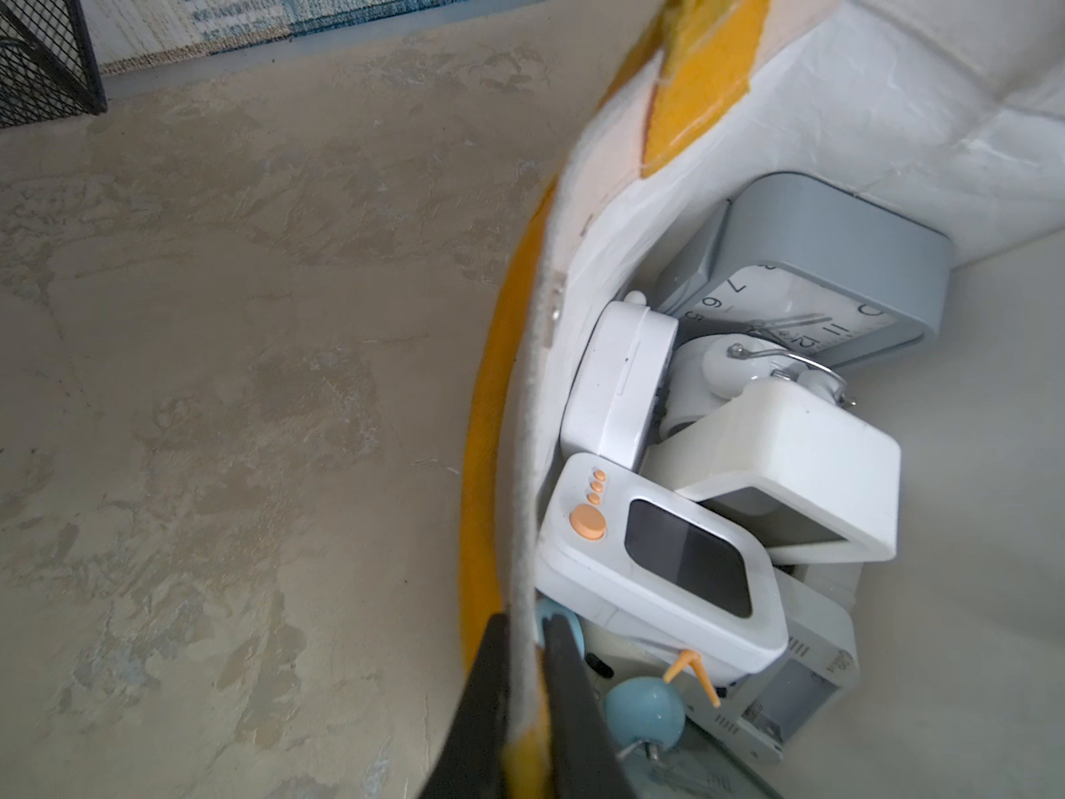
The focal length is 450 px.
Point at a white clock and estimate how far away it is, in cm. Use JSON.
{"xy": [663, 574], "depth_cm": 16.8}
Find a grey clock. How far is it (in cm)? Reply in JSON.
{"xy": [835, 235], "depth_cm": 16.6}
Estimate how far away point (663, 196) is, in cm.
14.2
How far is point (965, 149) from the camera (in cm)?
13.6
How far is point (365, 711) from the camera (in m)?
0.25
